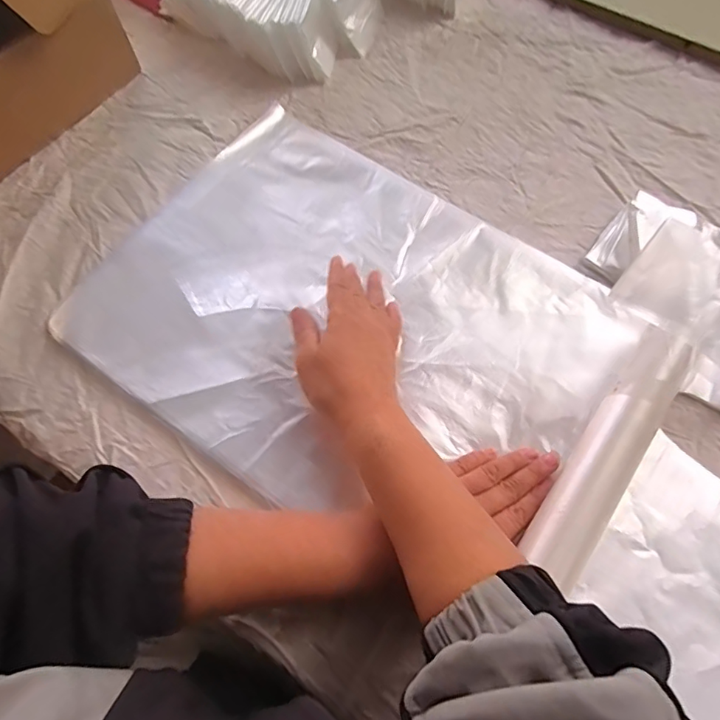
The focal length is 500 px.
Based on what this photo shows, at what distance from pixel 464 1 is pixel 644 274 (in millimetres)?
457

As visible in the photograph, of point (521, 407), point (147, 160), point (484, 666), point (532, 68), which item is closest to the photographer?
point (484, 666)

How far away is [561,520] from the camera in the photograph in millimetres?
323

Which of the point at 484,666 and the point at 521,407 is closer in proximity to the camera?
the point at 484,666

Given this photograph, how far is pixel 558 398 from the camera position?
37.9cm

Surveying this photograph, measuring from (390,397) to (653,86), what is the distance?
0.481 metres

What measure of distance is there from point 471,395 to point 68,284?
35.3 centimetres

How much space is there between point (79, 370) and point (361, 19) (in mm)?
462

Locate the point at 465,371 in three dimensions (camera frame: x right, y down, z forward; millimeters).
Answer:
(83, 9, 390)

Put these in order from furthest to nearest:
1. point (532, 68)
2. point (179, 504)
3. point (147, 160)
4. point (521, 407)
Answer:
point (532, 68), point (147, 160), point (521, 407), point (179, 504)

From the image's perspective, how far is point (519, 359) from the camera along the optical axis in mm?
390

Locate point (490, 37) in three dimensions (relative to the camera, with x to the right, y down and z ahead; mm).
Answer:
(147, -363, 561)

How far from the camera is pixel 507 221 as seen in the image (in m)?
0.462

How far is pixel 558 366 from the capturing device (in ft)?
1.274

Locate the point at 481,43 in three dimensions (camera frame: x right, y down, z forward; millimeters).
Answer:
(136, -355, 558)

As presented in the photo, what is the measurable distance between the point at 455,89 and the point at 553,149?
125mm

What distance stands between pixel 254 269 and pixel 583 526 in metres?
0.315

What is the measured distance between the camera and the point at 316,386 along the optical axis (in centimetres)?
33.0

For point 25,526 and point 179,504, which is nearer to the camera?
point 25,526

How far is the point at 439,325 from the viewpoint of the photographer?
0.406m

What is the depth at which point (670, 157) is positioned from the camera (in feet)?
1.622

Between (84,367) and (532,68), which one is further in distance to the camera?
(532,68)

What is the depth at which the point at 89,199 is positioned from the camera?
468mm
